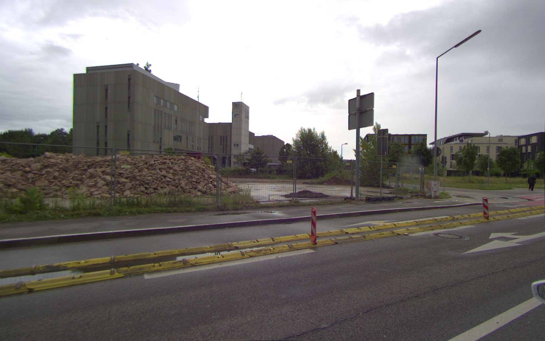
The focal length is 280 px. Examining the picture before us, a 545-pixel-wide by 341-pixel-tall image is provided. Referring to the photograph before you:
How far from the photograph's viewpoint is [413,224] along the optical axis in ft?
27.2

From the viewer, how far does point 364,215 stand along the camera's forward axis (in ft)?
32.1

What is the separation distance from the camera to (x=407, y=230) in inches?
286

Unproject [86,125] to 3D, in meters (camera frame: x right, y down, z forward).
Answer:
(-46.30, -11.04, 68.73)

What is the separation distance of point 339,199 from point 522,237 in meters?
7.19

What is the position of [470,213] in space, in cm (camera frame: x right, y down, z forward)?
(717, 144, 1025)

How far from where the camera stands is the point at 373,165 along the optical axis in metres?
29.3

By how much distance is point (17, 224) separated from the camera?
704 centimetres

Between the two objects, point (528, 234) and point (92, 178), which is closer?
point (528, 234)

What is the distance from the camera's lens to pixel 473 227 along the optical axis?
7691 mm

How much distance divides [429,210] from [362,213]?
311cm

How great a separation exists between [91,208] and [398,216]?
9780 millimetres

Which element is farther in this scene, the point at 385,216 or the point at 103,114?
the point at 103,114

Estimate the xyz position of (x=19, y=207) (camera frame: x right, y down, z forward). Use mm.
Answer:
(-7044, 929, 7723)

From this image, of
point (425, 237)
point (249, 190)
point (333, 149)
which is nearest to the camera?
point (425, 237)

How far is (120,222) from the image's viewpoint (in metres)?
7.38

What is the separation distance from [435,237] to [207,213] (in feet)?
20.8

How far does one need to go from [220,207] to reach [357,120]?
299 inches

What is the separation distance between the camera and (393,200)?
13664 mm

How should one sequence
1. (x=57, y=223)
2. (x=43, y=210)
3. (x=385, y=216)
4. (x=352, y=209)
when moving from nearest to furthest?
(x=57, y=223) < (x=43, y=210) < (x=385, y=216) < (x=352, y=209)

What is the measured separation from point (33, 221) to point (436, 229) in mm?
10524

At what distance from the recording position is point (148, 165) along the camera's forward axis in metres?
16.2

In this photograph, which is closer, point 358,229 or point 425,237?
point 425,237
